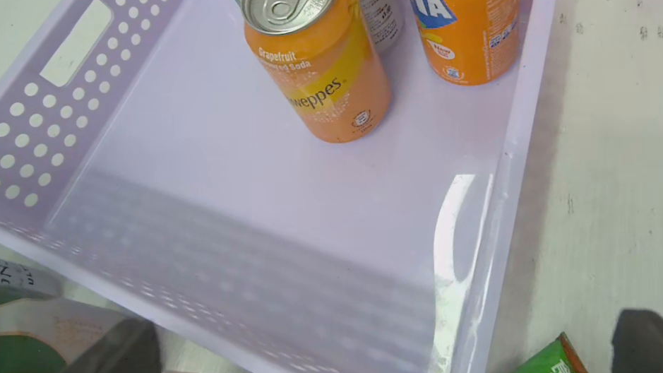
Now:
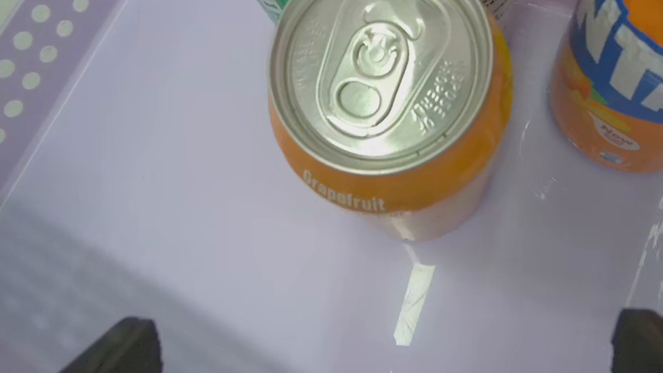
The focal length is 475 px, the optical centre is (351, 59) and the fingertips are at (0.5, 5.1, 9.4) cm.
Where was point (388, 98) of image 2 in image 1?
[294, 6]
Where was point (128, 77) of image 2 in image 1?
[167, 81]
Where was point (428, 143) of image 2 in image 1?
[311, 20]
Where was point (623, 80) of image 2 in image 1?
[419, 4]
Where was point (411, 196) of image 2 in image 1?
[307, 49]
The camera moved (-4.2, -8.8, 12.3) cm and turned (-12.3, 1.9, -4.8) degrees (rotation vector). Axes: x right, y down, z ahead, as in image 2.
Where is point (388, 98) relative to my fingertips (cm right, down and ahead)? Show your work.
Same point in image 1: (294, 6)
Lens distortion: small
Corrected for the turn = (294, 6) rotated by (12.3, -1.9, 4.8) degrees = (284, -108)
Disparity in y = -108 - 98 = -206 px
Pixels from centre = -108 - 59 = -167 px
Depth = (focal length * move down - pixels from centre * move ahead) / disparity = (475 * (-8.8) - (-167) * 12.3) / (-206) = (-4180 - (-2054.1)) / (-206) = -2125.9 / (-206) = 10.3 cm
Right of the camera = (x - centre x) * depth / focal length = (388 - 351) * 10.3 / 475 = 0.8 cm
Down from the camera = (y - centre y) * depth / focal length = (98 - 59) * 10.3 / 475 = 0.8 cm
Offset = (right, down, depth) - fingertips = (0.8, 0.8, 10.3) - (0.5, 5.1, 9.4) = (0.3, -4.3, 0.9) cm
Would the fingertips close on that exact spot? no
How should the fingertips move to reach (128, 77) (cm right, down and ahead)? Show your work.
Same point in image 1: (167, 81)
Lens distortion: small
Corrected for the turn = (167, 81) rotated by (12.3, -1.9, 4.8) degrees = (148, -39)
Disparity in y = -39 - 77 = -116 px
Pixels from centre = -39 - 59 = -98 px
Depth = (focal length * move down - pixels from centre * move ahead) / disparity = (475 * (-8.8) - (-98) * 12.3) / (-116) = (-4180 - (-1205.4)) / (-116) = -2974.6 / (-116) = 25.6 cm
Right of the camera = (x - centre x) * depth / focal length = (128 - 351) * 25.6 / 475 = -12.0 cm
Down from the camera = (y - centre y) * depth / focal length = (77 - 59) * 25.6 / 475 = 1.0 cm
Offset = (right, down, depth) - fingertips = (-12.0, 1.0, 25.6) - (0.5, 5.1, 9.4) = (-12.5, -4.1, 16.2) cm
Would the fingertips close on that exact spot? no
